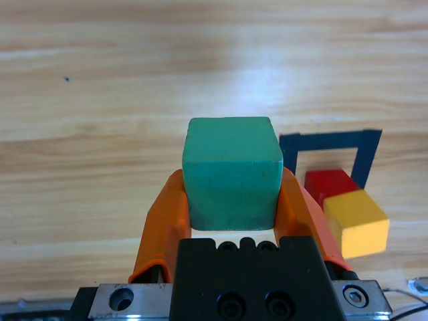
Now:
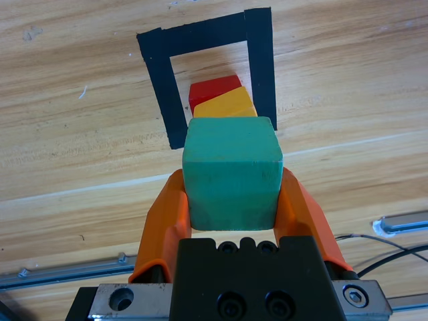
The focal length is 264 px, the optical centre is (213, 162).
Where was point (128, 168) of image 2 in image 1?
hidden
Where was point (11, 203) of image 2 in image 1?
[119, 243]
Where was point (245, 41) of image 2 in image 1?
[356, 149]
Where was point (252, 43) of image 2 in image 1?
[360, 150]
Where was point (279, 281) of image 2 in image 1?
on the gripper
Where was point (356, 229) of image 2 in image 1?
[393, 285]
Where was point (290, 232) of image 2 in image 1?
on the gripper
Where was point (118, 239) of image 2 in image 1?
hidden
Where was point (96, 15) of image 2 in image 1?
hidden
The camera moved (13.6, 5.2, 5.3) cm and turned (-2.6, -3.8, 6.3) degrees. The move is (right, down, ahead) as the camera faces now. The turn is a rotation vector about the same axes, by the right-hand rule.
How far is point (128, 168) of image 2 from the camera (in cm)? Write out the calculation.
Same point in image 1: hidden, so can't triangulate
Depth ≈ 26.4 cm
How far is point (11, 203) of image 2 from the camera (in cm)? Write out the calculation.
Same point in image 1: (119, 243)
Lens distortion: small
With the camera's turn undone = (119, 243) rotated by (2.6, 3.8, -6.3) degrees = (148, 237)
Disparity in x = 148 − 11 = 137 px
Pixels from centre = 148 − 213 = -65 px
Depth = (focal length × move right − pixels from centre × move ahead) ÷ disparity = (264 × 13.6 − (-65) × 5.3) ÷ 137 = (3590.4 − (-344.5)) ÷ 137 = 3934.9 ÷ 137 = 28.7 cm
